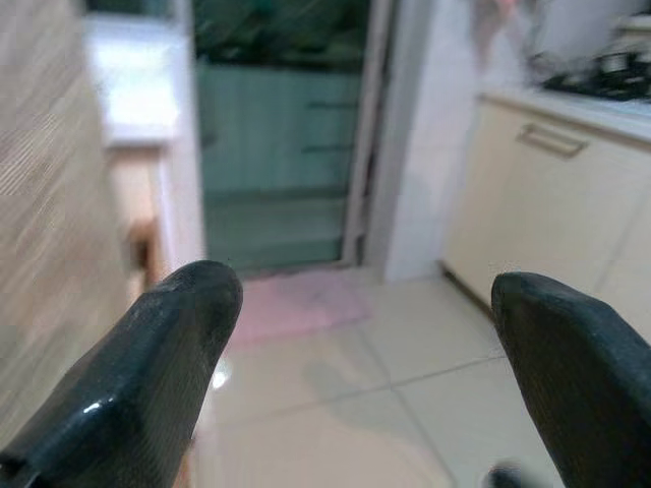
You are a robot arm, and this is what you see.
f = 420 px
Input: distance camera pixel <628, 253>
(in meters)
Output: Looks like 0.929 meters.
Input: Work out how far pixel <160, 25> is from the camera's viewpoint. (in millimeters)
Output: 903 millimeters, roughly.
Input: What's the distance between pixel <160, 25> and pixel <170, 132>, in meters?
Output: About 0.520 meters, straight-line.
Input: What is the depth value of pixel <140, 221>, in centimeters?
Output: It's about 59.6 centimeters away.
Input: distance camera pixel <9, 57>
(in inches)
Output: That's 6.9 inches.
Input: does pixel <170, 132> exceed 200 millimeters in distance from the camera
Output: Yes.
